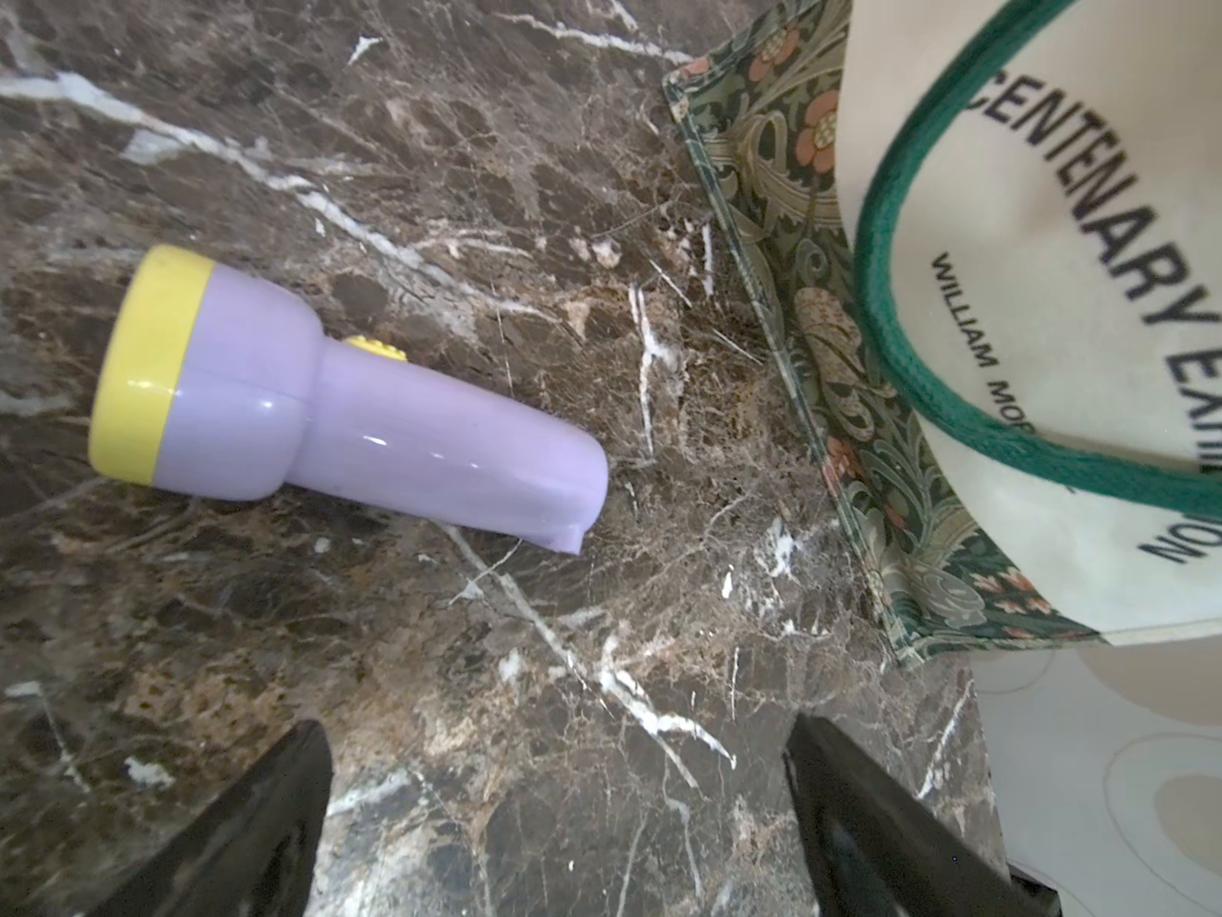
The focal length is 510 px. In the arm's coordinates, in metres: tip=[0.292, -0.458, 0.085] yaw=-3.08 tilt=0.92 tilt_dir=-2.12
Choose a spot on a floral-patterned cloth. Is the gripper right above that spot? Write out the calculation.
Floral-patterned cloth: at (754, 100)
Spot straight below the gripper: (417, 694)
Gap right in the image ≈ 0.136 m
Gap up in the image ≈ 0.242 m
Image right, in the arm's axes = (cos(yaw), sin(yaw)) = (cos(-3.08), sin(-3.08)) = (-0.998, -0.062)
Image up, in the arm's axes = (-sin(yaw), cos(yaw)) = (0.062, -0.998)
Move = gap right × image right + gap up × image up = 0.136 × (-0.998, -0.062) + 0.242 × (0.062, -0.998) = (-0.121, -0.250) m
New position = tip + move = (0.292, -0.458) + (-0.121, -0.250) = (0.171, -0.708) m
Length of the move = √((-0.121)² + (-0.250)²) = 0.278 m
Lined up (within 0.02 m)? 0.278 ≥ 0.02, so no
